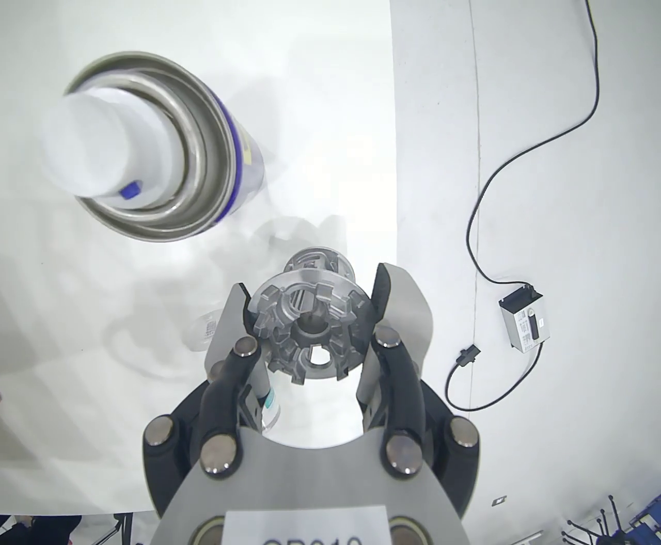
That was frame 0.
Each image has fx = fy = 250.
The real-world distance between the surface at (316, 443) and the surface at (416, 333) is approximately 219 mm.
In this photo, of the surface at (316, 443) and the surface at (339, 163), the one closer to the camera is the surface at (339, 163).
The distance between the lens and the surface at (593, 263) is 904 mm.
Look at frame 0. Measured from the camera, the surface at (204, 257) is 161 mm away.
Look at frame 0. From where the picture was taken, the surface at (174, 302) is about 171 mm away.
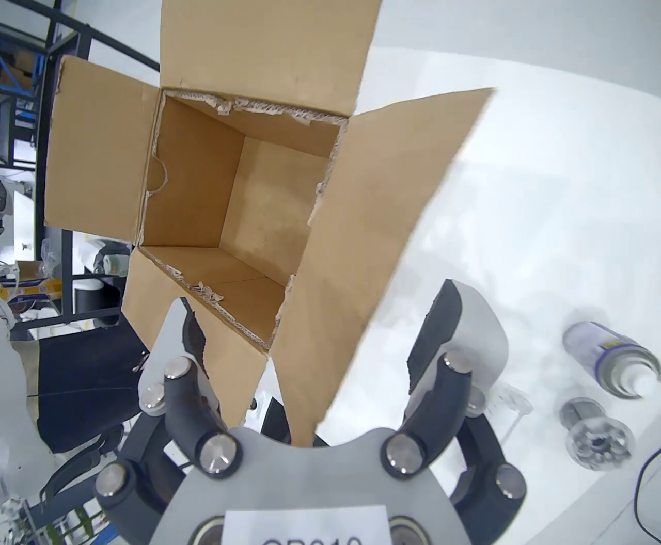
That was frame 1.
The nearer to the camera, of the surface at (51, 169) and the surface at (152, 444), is the surface at (152, 444).
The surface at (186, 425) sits 64 mm from the camera.
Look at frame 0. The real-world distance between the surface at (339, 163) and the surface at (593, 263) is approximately 1309 mm.
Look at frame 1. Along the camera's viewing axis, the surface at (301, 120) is 226 mm out.
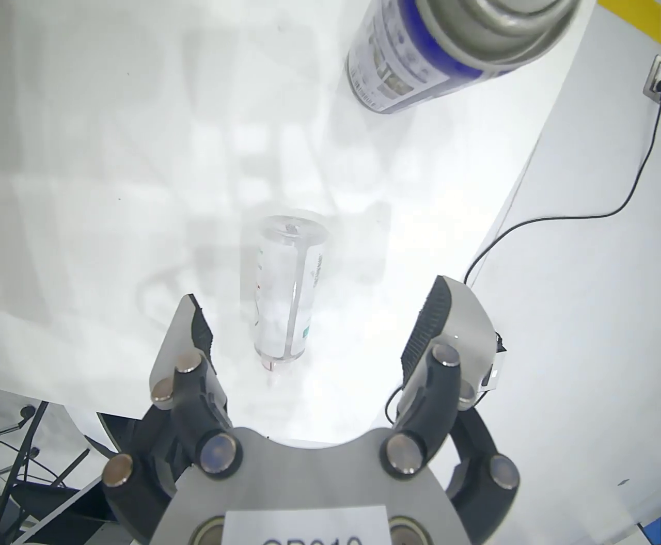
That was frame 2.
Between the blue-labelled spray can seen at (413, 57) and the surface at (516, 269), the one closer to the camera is the blue-labelled spray can seen at (413, 57).
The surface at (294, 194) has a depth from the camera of 156 mm.
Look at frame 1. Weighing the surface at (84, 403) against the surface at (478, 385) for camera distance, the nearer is the surface at (478, 385).
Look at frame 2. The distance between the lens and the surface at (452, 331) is 83 mm.
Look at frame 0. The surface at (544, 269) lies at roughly 883 mm from the camera.
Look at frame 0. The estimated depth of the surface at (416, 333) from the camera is 90 mm.
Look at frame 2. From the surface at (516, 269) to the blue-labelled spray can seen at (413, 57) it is 1015 mm.
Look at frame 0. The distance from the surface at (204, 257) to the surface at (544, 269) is 1158 mm.
